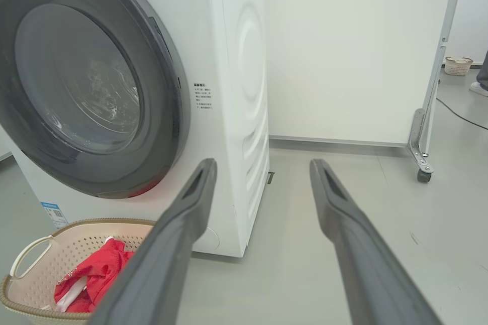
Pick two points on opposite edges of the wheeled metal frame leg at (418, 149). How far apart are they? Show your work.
Actual size ~ 24.3 cm
Edges: (414, 113), (423, 182)
Size in pixels = sqrt((423 - 414)**2 + (182 - 113)**2) = 70 px
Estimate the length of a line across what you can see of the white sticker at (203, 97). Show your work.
Actual size ~ 4.1 cm
Edges: (202, 83), (204, 109)
Size in pixels = sqrt((204 - 202)**2 + (109 - 83)**2) = 26 px
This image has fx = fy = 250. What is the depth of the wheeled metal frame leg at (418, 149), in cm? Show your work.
Distance = focal length * actual size / size in pixels = 250 * 24.3 / 70 = 86.8 cm
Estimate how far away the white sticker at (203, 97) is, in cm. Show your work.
Distance = focal length * actual size / size in pixels = 250 * 4.1 / 26 = 39.4 cm
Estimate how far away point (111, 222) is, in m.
0.567
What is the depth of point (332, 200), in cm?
8.8
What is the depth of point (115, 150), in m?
0.498
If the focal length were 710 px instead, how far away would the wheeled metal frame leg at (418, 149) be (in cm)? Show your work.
Distance = focal length * actual size / size in pixels = 710 * 24.3 / 70 = 246.5 cm
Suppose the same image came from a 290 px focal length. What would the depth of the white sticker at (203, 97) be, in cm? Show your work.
Distance = focal length * actual size / size in pixels = 290 * 4.1 / 26 = 45.7 cm
